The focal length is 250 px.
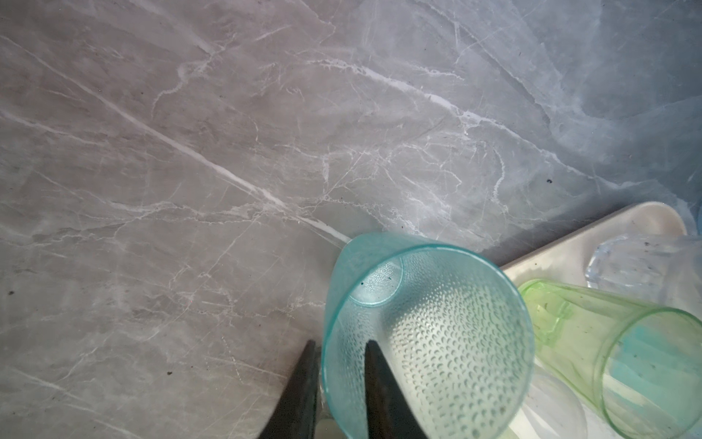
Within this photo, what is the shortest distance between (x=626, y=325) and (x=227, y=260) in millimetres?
250

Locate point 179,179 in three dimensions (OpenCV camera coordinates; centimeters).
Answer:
(-12.4, -2.5, 18.8)

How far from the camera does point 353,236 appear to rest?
0.200m

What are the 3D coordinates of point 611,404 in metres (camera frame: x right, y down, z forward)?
(0.149, 0.098, 0.136)

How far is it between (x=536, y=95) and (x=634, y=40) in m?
0.097

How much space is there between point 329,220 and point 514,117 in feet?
0.568

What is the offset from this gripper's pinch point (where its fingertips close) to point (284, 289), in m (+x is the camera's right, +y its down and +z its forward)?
(-0.046, 0.005, 0.104)

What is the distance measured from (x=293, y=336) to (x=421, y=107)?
20.2 cm

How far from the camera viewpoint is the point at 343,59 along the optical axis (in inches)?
7.55

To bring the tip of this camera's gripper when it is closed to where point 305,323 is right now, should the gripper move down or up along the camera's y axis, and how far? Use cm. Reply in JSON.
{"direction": "down", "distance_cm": 3.2}

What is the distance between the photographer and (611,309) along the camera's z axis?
0.143m

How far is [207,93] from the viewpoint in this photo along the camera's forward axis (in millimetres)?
186

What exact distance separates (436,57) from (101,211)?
28.1 cm

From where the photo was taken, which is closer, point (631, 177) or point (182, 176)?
point (182, 176)

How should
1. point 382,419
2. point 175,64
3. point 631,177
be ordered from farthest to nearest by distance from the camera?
point 631,177, point 175,64, point 382,419

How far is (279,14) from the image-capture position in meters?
0.186

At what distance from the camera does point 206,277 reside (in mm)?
193

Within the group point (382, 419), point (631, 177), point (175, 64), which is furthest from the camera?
point (631, 177)

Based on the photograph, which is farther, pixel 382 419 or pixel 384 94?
pixel 384 94

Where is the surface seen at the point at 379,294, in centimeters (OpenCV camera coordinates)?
(3.0, 5.9, 19.7)

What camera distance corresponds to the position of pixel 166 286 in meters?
0.191

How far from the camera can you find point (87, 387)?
0.191 m

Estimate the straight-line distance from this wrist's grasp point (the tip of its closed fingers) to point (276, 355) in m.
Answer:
0.132

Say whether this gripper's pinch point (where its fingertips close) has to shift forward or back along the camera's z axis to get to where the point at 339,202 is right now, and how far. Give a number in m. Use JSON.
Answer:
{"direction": "forward", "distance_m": 0.104}

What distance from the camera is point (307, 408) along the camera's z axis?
66 millimetres

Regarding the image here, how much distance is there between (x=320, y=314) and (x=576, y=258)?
224 mm

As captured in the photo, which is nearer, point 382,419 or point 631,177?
point 382,419
